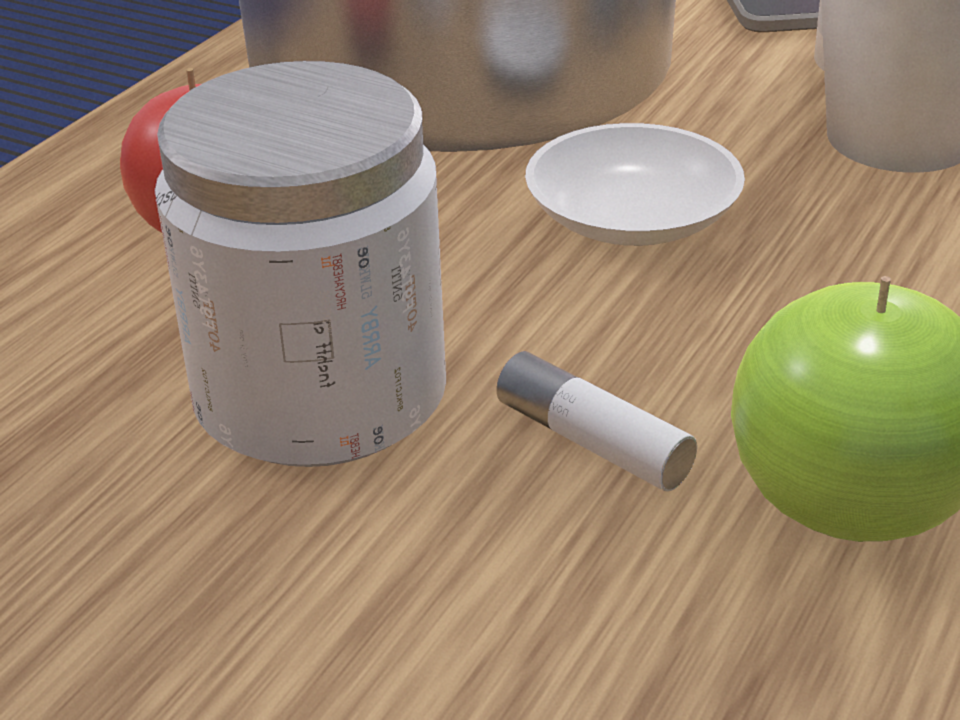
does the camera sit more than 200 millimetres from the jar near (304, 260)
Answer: yes
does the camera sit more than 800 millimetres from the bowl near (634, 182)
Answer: no
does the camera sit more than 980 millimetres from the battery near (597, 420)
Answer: no
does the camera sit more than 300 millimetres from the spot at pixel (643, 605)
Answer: yes
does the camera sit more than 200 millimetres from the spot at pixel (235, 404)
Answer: yes
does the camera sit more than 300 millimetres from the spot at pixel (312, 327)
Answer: yes
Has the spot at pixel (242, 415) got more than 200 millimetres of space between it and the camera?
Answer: yes
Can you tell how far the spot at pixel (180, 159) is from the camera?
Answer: 414 millimetres
